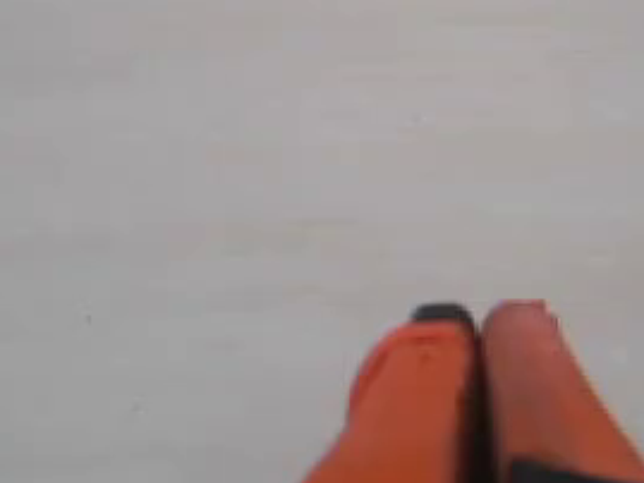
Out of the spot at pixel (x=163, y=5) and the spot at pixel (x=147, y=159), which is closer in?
The spot at pixel (x=147, y=159) is the nearer one.
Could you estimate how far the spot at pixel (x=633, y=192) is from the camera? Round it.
Roughly 44 cm.
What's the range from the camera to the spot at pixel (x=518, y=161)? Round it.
About 45 cm from the camera.
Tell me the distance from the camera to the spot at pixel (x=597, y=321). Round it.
The spot at pixel (x=597, y=321) sits about 38 cm away.
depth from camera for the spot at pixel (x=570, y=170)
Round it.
Somewhere near 45 cm.
